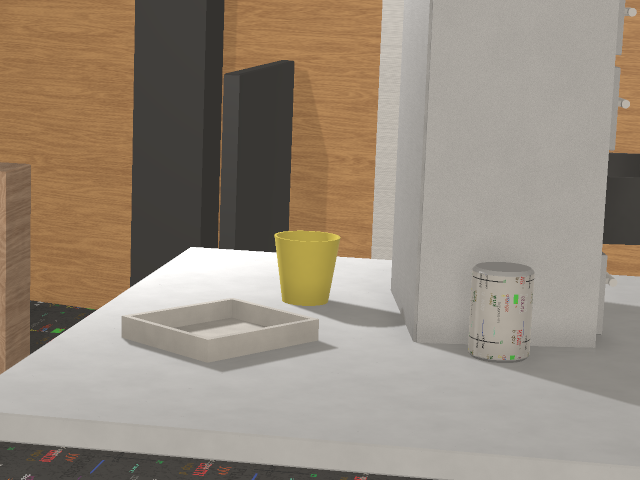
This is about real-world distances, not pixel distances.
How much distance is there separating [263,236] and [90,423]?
303.3 cm

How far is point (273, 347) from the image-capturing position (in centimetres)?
184.8

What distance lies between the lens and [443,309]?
1906 mm

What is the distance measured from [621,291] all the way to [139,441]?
3.285 feet

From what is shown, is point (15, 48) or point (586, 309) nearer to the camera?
point (586, 309)

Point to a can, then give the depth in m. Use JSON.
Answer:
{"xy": [501, 312], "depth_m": 1.811}

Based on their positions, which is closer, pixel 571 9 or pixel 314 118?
pixel 571 9

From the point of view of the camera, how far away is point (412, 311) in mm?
1934

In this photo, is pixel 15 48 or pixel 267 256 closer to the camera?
pixel 267 256

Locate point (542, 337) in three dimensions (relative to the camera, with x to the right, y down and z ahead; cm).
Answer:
(27.7, 12.2, 191.7)

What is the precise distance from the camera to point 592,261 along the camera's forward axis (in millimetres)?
1903

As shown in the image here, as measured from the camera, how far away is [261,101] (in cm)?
439.2

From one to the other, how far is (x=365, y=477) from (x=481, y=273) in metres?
2.03

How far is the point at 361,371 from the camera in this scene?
69.30 inches

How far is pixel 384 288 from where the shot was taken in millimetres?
2245

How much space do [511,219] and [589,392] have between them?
0.28 metres

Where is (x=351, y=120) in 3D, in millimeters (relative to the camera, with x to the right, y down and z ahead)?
(103, -391, 5035)

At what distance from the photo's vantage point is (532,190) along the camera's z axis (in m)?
1.89
